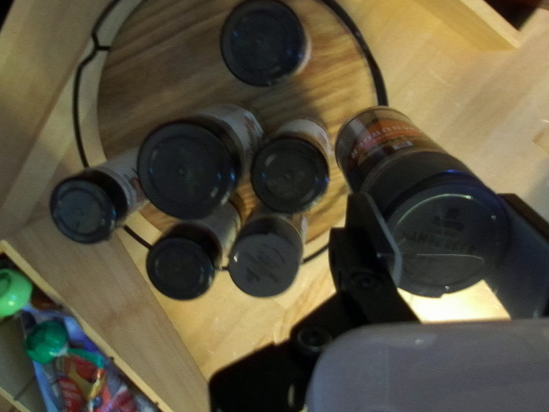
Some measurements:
In this frame rotated by 180 degrees, is the black-lidded spice jar near (197, 150) to the left or right of the black lid near (291, 170)?
A: left
B: right
Answer:
B: right
To keep the black-lidded spice jar near (197, 150) from colliding with the black lid near (291, 170), which sideways direction in the image should it not be moved, left or right?
A: right
B: left
Answer:
A: right
